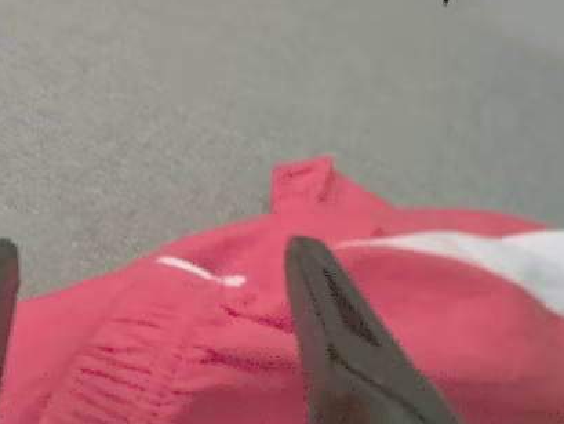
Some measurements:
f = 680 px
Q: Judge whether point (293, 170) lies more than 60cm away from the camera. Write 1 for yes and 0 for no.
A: 0
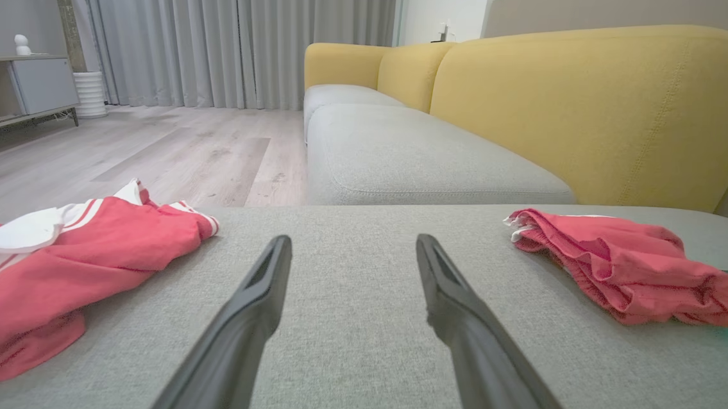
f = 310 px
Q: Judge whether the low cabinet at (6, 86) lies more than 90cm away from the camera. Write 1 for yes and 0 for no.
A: 1
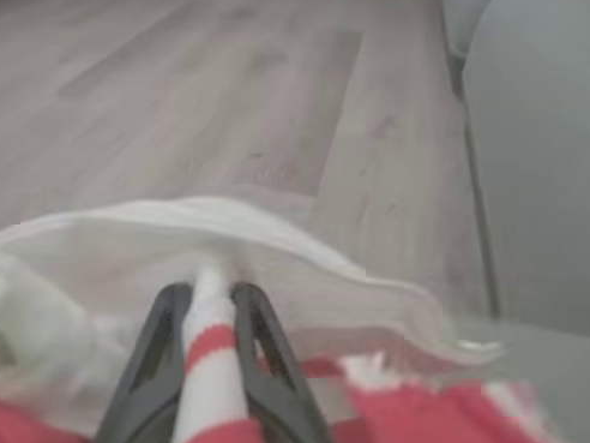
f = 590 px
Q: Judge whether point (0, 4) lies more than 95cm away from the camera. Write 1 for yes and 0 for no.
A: 1
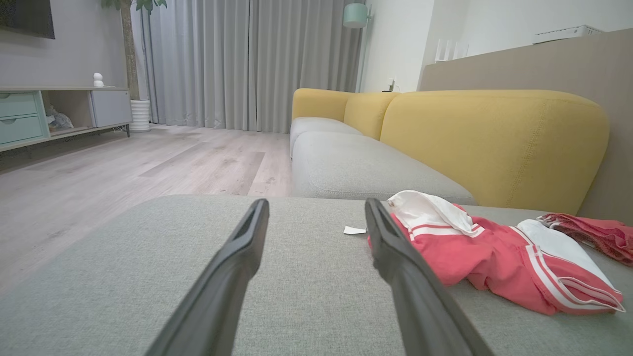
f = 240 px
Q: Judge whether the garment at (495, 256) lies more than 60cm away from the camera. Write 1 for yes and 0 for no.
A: 0
